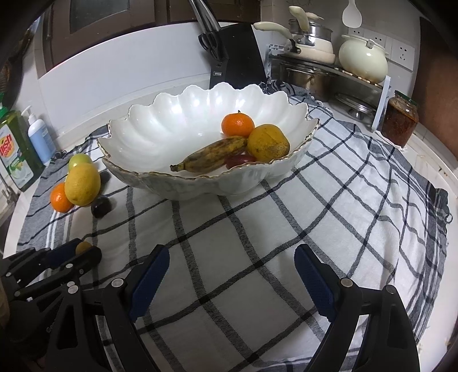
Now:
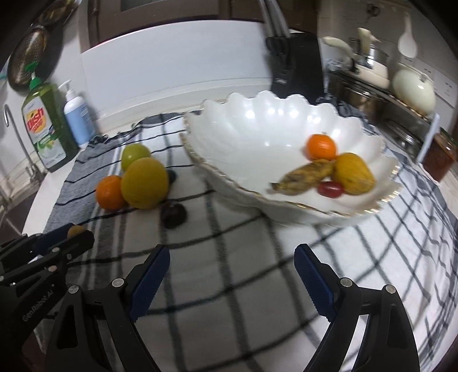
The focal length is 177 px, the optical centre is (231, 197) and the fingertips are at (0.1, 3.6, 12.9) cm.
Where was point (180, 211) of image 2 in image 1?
[105, 202]
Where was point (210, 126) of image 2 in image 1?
[136, 128]
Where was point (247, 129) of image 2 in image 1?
[174, 124]
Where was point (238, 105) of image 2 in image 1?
[162, 104]
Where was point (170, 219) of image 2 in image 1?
[98, 210]
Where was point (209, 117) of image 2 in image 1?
[134, 120]
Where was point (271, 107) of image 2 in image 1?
[196, 99]
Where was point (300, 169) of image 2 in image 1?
[203, 148]
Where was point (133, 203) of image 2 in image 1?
[73, 202]
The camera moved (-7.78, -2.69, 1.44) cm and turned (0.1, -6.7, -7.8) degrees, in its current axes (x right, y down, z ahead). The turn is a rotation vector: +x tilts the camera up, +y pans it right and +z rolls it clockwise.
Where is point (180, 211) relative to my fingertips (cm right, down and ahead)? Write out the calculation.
Same point in image 1: (105, 202)
Lens distortion: too large to triangulate
Estimated depth ≈ 16.9 cm
Right of the camera = (x - centre x) × depth / focal length = (180 - 231) × 16.9 / 177 = -4.9 cm
Down from the camera = (y - centre y) × depth / focal length = (211 - 197) × 16.9 / 177 = 1.3 cm
From the fingertips = (right, down, depth) - fingertips = (-4.9, 1.3, 16.9) - (0.1, 3.6, 12.9) = (-5.0, -2.3, 4.0) cm
Is that point where the fingertips would close? no
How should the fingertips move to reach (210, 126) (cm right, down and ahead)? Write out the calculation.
Same point in image 1: (136, 128)
Lens distortion: too large to triangulate
Estimated depth ≈ 24.2 cm
Right of the camera ≈ -3.0 cm
Down from the camera ≈ -10.2 cm
From the fingertips = (right, down, depth) - fingertips = (-3.0, -10.2, 24.2) - (0.1, 3.6, 12.9) = (-3.1, -13.8, 11.3) cm
Is that point where the fingertips would close? no
